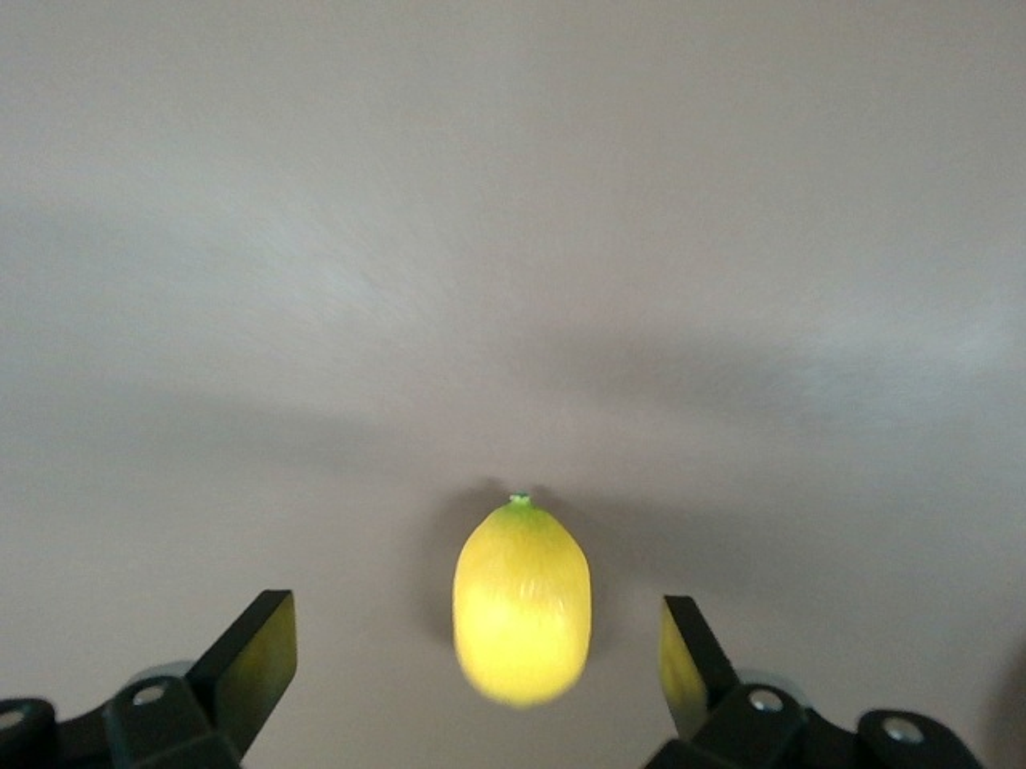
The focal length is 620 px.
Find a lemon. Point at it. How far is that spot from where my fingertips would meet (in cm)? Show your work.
Where the fingertips would meet: pixel (479, 626), depth: about 16.4 cm
Lemon: pixel (520, 606), depth: about 25.9 cm
Forward = object depth - fingertip depth = 25.9 - 16.4 = 9.5 cm
Right of the fingertips: about 1.1 cm
Down from the fingertips: about 2.8 cm
Total distance = sqrt(forward^2 + right^2 + down^2) = sqrt(9.5^2 + 1.1^2 + 2.8^2) = 10.0 cm
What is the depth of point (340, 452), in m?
0.312
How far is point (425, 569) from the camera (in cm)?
31.8
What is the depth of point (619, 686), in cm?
32.4
